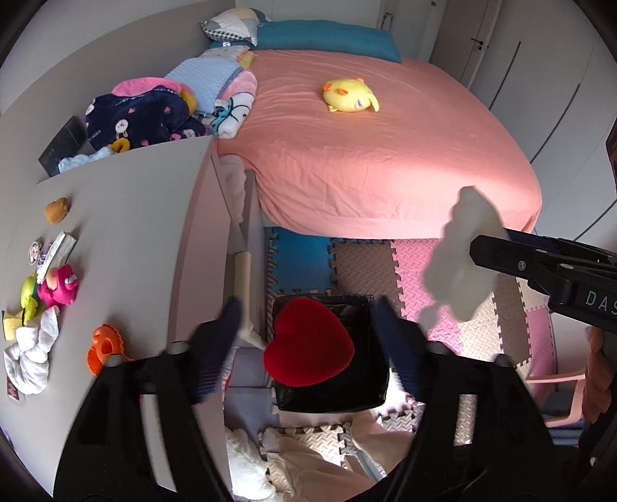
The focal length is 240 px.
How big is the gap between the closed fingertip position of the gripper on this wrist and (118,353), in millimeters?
163

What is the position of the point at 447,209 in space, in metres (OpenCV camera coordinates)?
(0.566, -0.150, 0.859)

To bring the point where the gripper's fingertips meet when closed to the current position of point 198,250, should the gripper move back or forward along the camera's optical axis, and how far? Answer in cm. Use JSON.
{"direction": "forward", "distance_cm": 11.9}

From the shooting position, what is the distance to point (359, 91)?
0.745 metres

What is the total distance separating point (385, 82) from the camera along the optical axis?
1019mm

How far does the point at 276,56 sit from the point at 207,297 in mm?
1515

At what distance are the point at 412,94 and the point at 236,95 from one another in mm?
890

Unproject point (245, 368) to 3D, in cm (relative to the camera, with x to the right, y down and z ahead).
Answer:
(-24.1, 46.1, 79.2)

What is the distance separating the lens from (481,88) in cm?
155.5

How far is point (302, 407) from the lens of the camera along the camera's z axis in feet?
1.838

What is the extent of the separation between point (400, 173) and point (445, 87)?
1.114 meters

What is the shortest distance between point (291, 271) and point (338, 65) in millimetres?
1200

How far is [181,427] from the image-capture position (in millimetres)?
41

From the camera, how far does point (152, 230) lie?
204 millimetres

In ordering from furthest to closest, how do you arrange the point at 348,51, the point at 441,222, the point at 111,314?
the point at 348,51, the point at 441,222, the point at 111,314

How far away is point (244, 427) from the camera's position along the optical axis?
674 mm

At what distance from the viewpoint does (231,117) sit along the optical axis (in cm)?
64.9

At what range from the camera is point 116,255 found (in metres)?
0.187

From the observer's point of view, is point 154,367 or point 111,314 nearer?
point 154,367

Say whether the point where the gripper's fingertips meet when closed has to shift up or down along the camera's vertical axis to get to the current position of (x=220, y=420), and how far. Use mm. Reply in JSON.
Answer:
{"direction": "down", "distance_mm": 203}

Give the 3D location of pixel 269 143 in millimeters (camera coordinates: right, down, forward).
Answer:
(-123, -314, 679)

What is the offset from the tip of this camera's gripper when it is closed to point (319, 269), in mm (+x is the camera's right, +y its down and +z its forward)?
(40, 64, 875)

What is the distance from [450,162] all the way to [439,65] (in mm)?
2545

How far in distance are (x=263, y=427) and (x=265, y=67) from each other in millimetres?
1676

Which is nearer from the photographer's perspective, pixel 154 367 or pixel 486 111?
pixel 154 367

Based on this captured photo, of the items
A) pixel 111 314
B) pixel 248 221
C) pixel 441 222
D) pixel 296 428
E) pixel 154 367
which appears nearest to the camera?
pixel 154 367

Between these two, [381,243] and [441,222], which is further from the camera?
[381,243]
